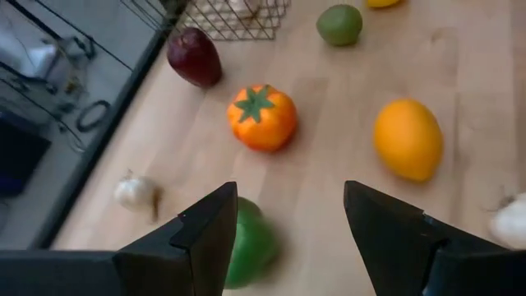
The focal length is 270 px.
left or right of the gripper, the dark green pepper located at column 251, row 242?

left

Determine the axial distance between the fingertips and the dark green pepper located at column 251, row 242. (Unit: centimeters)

8.3 centimeters

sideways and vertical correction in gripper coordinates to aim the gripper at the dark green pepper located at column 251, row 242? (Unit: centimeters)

2.2 centimeters left, 8.9 centimeters down

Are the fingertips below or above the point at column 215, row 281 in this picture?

above

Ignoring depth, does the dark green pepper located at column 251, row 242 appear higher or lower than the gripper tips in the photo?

lower

